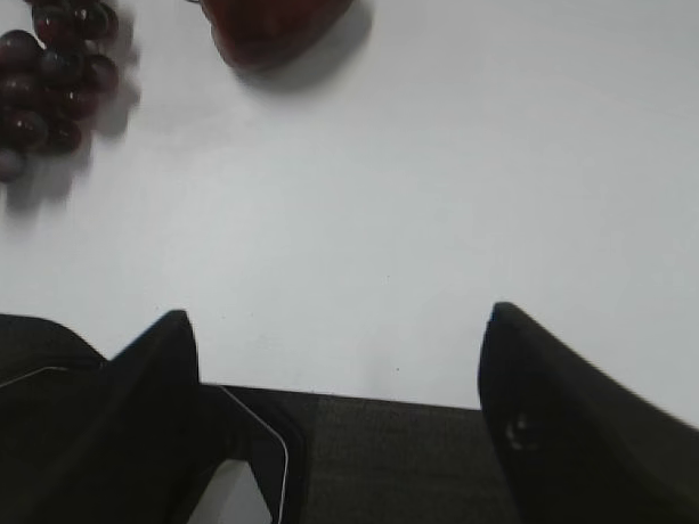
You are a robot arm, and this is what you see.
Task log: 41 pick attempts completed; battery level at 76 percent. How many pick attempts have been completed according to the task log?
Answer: According to the task log, 41 pick attempts have been completed.
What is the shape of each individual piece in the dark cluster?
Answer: Round to oval
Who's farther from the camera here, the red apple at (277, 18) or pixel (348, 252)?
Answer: pixel (348, 252)
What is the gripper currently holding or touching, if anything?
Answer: Nothing
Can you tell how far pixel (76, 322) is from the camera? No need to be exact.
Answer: 283 millimetres
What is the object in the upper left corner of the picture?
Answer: It appears to be a bunch of dark red grapes.
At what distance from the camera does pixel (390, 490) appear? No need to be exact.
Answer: 1053 millimetres
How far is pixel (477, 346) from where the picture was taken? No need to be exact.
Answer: 284 millimetres
